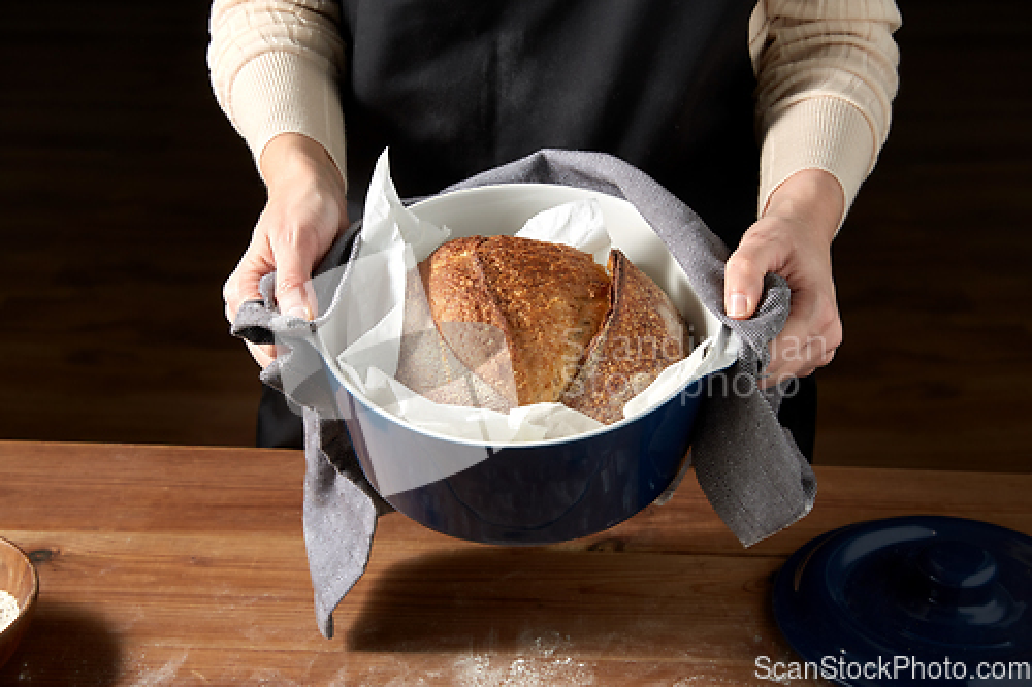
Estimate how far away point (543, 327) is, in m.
0.67
